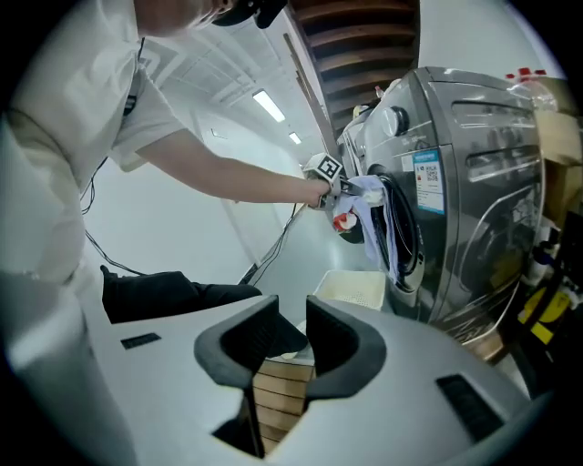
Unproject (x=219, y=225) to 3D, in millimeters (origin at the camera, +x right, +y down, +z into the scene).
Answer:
(-714, -57, 1267)

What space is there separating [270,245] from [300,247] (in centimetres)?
48.9

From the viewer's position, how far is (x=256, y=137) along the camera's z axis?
2.481 metres

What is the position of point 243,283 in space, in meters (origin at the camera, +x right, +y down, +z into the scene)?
(-0.502, 0.542, 1.328)

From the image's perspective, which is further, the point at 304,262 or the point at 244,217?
the point at 244,217

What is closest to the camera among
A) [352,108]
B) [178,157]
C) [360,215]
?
[178,157]

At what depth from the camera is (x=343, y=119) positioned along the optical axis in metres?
1.521

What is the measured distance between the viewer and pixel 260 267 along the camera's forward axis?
163.0 centimetres

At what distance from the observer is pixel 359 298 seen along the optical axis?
73.2cm

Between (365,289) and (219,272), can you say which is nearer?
(365,289)

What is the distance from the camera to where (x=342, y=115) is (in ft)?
4.726

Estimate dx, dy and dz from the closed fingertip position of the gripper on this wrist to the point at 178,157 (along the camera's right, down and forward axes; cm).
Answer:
(-22.8, -20.3, 10.9)

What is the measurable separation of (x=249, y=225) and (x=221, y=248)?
1.815 ft

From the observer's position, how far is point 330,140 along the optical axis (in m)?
1.727

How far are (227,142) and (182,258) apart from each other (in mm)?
1614

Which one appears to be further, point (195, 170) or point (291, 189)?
point (291, 189)

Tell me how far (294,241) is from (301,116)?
342.5 centimetres

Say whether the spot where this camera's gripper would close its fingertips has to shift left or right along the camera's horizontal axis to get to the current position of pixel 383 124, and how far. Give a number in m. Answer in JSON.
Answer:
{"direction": "right", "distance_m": 0.212}

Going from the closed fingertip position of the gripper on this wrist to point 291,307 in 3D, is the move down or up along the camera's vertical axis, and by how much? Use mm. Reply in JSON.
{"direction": "down", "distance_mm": 482}

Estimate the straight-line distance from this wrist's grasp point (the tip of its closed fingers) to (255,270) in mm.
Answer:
1574

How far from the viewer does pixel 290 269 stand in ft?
4.514

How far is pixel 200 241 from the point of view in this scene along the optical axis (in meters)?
1.032

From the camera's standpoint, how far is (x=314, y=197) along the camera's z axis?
0.385 metres

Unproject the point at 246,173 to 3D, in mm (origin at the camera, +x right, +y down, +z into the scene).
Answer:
(-106, -132, 294)

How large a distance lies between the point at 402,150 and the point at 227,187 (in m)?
0.395

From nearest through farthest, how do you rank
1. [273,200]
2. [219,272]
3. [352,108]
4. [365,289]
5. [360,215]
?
[273,200]
[360,215]
[365,289]
[219,272]
[352,108]

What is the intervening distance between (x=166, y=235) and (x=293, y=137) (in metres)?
4.333
